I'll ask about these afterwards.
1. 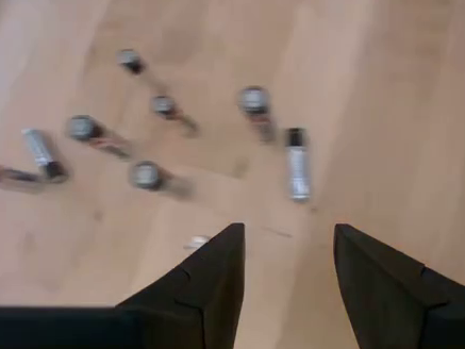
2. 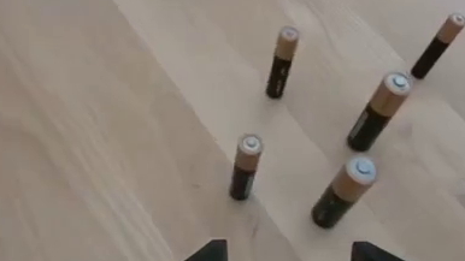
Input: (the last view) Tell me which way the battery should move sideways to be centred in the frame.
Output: left
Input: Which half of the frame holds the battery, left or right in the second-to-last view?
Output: left
